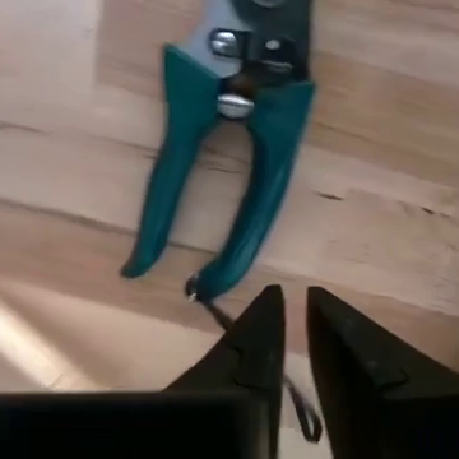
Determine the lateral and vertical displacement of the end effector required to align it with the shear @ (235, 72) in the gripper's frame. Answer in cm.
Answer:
left 2.0 cm, up 5.7 cm
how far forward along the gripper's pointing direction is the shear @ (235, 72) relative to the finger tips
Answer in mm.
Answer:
54 mm
